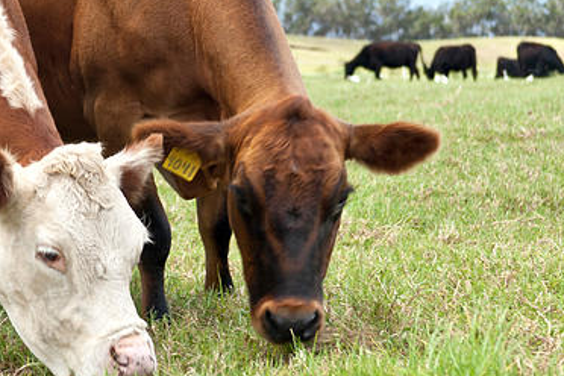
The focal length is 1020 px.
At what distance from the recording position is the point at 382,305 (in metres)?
5.07

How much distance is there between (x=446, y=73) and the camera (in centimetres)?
5900

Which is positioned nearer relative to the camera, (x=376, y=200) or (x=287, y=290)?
(x=287, y=290)

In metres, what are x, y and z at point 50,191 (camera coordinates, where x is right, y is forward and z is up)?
(-0.88, 3.83, -0.01)

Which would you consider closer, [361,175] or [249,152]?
[249,152]

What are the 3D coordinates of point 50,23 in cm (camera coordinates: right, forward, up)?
(-139, 606, 100)

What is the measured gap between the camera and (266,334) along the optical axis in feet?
14.1

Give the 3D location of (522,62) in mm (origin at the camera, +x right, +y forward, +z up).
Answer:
(12338, 55202, 6509)

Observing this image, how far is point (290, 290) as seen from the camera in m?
4.30

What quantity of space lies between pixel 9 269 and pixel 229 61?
175 cm

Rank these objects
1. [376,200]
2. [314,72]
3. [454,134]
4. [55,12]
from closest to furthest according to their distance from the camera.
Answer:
[55,12], [376,200], [454,134], [314,72]

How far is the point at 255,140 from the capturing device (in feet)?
14.8

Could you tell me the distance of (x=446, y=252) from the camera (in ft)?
21.0

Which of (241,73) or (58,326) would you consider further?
(241,73)

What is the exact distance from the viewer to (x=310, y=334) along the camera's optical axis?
4260mm

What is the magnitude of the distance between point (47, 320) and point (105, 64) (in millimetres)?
2185

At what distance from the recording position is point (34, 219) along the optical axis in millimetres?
3853

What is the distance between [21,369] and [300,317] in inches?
45.5

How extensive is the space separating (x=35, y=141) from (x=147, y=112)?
170 cm

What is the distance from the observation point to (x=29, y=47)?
4513 mm

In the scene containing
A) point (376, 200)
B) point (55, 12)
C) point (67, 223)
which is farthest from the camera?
point (376, 200)

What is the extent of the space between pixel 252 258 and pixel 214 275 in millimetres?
1540

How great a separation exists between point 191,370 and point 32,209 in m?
0.89
